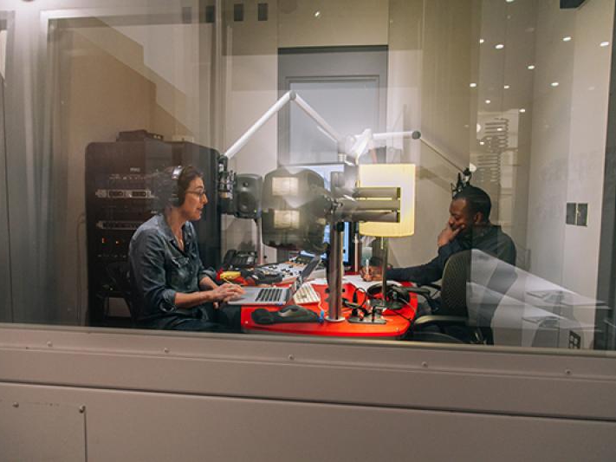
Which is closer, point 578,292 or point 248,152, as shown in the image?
point 578,292

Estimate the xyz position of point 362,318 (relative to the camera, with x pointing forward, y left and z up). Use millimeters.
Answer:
(1387, -223, -357)

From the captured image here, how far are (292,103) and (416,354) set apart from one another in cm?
150

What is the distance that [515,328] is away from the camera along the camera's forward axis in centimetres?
99

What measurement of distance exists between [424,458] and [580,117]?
129cm

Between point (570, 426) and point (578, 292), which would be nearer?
point (570, 426)

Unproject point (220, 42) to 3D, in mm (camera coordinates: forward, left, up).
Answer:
(1787, 458, 986)

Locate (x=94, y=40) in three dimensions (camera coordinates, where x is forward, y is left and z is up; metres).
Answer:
(1.33, 0.83, 0.74)

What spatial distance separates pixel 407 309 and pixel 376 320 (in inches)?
11.1

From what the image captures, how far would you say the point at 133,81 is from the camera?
62.9 inches

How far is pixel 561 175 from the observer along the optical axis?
132cm

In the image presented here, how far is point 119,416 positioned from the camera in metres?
0.87

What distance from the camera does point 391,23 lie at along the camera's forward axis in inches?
79.5

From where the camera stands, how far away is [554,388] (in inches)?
30.0

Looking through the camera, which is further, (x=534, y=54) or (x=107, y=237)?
(x=534, y=54)

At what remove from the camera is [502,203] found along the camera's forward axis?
1526 millimetres

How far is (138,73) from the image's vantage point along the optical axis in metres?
1.59

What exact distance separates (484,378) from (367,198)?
2.44 ft

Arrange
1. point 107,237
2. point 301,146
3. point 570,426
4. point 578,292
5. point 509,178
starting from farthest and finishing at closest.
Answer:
point 301,146 > point 509,178 > point 107,237 > point 578,292 > point 570,426

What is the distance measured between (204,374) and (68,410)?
375mm

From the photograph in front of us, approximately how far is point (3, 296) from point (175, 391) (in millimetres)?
694

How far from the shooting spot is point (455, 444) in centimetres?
78

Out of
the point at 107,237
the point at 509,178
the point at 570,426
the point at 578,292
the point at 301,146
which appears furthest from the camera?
the point at 301,146
